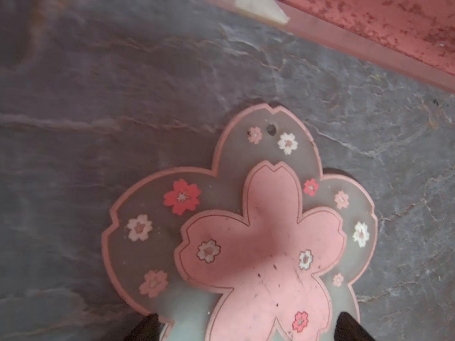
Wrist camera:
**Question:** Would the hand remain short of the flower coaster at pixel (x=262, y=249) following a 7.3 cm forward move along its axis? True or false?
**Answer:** false

